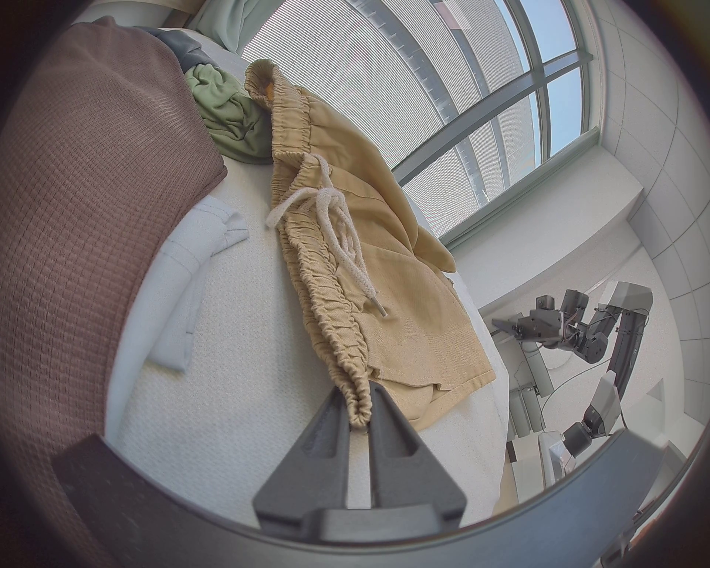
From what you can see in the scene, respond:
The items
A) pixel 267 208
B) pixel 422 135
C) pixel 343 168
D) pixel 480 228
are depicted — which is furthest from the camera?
pixel 480 228

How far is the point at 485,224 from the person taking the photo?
68.97 inches

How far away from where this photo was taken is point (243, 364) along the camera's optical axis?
0.067 metres

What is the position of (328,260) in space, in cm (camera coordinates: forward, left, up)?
(11.2, 1.5, 1.5)

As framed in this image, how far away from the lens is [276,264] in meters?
0.104

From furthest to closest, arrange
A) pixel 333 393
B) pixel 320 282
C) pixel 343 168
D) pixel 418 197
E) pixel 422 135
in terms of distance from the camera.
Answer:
pixel 418 197 > pixel 422 135 > pixel 343 168 > pixel 320 282 > pixel 333 393

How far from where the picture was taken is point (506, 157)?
1.270 metres

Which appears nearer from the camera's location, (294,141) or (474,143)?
(294,141)

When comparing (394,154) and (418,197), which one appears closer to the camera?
(394,154)

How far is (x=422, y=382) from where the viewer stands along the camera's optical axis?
0.130m

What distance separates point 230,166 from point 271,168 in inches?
1.77

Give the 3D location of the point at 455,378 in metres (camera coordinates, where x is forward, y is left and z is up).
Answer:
(0.185, -0.113, -0.104)

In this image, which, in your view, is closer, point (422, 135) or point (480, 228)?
point (422, 135)

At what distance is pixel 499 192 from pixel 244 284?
2.454m

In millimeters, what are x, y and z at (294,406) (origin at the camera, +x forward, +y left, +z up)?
(72, 26, -53)

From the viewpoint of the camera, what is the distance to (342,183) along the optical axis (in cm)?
14.2

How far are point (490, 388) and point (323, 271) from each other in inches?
18.92

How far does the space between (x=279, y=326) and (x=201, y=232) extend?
5.6cm

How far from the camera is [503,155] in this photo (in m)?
1.251

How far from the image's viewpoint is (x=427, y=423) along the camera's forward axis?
128 millimetres

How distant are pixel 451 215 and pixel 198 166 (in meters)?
2.142

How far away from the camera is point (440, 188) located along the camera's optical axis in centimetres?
147.3

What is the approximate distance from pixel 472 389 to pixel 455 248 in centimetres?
213.8
